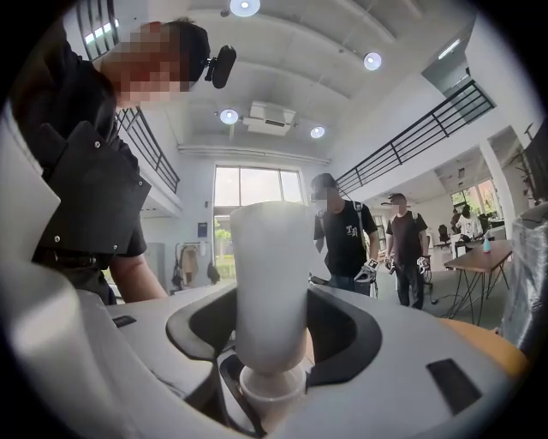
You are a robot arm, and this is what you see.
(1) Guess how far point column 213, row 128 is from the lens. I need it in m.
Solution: around 5.020 m
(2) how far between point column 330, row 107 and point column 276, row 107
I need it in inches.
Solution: around 111.3 in
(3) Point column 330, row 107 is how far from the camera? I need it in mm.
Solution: around 4750 mm
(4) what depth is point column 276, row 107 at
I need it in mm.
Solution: around 4151 mm
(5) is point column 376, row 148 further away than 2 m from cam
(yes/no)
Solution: yes
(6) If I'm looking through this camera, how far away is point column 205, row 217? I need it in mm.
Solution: around 4738 mm
